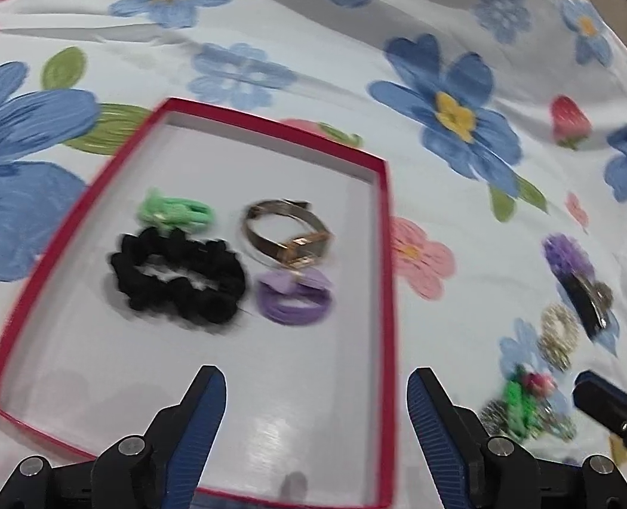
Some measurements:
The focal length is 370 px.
Depth of the surface at (568, 363) from the viewer? -> approx. 30.9 cm
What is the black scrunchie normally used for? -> It is used to tie back hair.
Pick the farther one: the black scrunchie seen at (178, 281) or the red-rimmed tray seen at (387, 305). -> the red-rimmed tray
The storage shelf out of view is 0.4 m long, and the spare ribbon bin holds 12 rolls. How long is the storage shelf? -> The storage shelf is 0.4 m long.
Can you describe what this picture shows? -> A gripper's two dark fingers reach over a flowery cloth, where a white tray with a red rim holds a few small accessories and more small items lie off to the right.
Which sits further from the lens, the surface at (47, 404) or the surface at (597, 261)? -> the surface at (597, 261)
Report the point-to-point distance between the surface at (526, 89) and the red-rimmed tray seen at (387, 305). -> approx. 54.0 cm
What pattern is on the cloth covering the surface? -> It has a print of flowers, leaves and strawberries on white.
